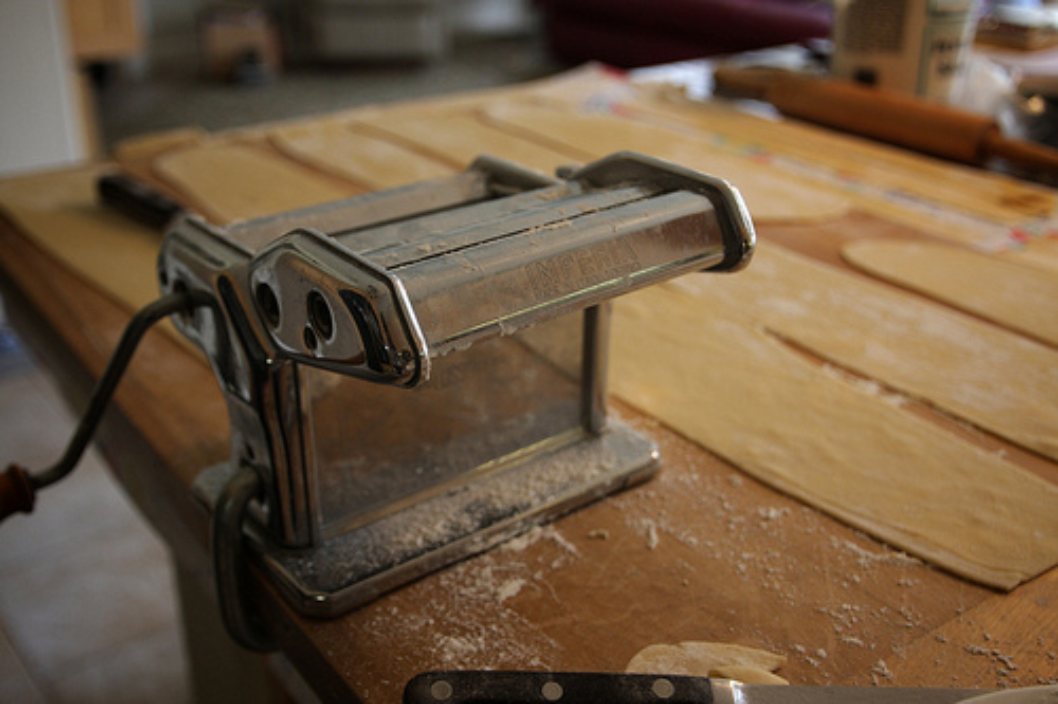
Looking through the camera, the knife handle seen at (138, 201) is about 843 mm away.
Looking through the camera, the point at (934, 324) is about 731 mm away.
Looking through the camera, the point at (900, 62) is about 1044 mm away.
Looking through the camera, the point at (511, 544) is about 575 mm away.
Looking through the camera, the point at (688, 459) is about 626 mm away.
